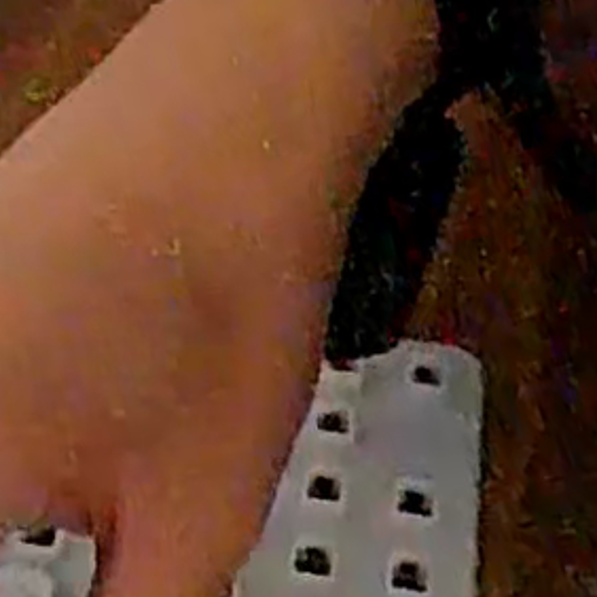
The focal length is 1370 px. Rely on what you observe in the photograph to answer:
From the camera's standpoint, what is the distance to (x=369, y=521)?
30.0cm

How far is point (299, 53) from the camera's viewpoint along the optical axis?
25.8cm

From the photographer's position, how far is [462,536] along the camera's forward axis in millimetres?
300

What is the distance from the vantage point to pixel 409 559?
0.295 m

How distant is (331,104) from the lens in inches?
10.06

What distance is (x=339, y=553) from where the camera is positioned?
29.4 cm

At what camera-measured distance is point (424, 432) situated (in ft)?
1.038

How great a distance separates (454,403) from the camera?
1.063 ft

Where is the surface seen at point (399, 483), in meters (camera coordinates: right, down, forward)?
(0.022, 0.041, 0.307)

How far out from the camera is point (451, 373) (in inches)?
13.07

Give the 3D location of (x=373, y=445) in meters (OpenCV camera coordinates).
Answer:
(0.017, 0.033, 0.312)

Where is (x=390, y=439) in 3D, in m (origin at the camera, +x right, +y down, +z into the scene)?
(0.021, 0.032, 0.314)
